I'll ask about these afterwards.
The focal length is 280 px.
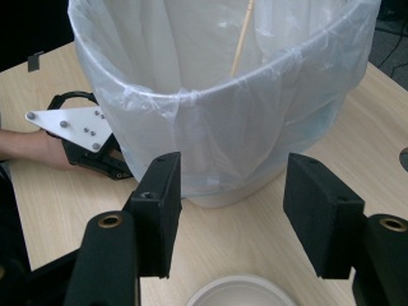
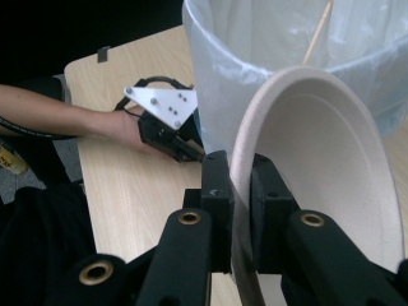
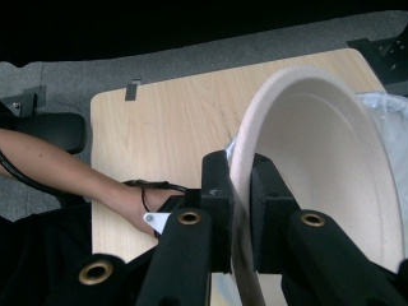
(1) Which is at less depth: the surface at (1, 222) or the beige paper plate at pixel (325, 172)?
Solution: The beige paper plate at pixel (325, 172).
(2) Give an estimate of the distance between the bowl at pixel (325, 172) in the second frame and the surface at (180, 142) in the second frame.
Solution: ~233 mm.
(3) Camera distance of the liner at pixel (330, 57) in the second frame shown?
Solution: ~337 mm.
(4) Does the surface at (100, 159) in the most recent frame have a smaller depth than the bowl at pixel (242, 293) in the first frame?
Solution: No.
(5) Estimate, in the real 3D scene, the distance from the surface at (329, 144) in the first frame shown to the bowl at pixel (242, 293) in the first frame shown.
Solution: ~239 mm.
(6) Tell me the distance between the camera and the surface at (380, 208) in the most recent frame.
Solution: ~153 mm.
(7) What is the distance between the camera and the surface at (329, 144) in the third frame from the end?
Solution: ~400 mm.
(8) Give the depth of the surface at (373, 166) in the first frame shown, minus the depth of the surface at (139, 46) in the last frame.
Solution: -923 mm.
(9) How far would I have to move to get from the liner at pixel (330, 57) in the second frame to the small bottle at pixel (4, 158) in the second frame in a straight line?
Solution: ~1269 mm.
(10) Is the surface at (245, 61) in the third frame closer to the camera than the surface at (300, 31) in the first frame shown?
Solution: No.
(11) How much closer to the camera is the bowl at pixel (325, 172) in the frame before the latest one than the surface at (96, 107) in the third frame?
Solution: 402 mm.
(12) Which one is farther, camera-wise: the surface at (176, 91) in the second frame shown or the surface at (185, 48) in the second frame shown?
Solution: The surface at (185, 48) in the second frame shown.
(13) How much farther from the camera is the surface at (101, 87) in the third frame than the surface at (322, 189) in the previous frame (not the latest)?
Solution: 1237 mm.
